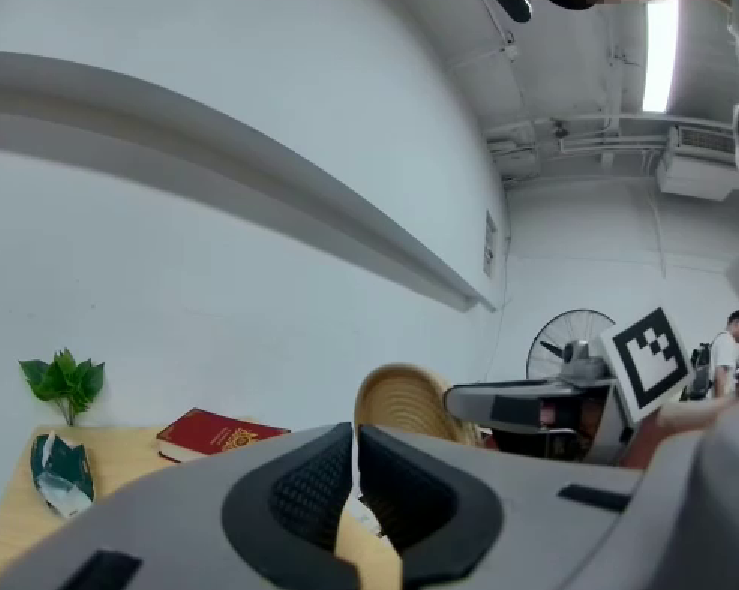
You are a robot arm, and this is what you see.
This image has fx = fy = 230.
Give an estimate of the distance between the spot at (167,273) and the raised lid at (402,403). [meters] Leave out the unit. 0.594
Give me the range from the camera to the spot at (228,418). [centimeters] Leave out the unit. 48.3
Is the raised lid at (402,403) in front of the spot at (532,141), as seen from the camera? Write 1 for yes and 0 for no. 1
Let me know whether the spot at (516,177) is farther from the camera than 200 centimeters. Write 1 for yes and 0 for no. 1
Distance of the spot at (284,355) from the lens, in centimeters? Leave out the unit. 69.4
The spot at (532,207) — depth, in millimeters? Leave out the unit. 2454
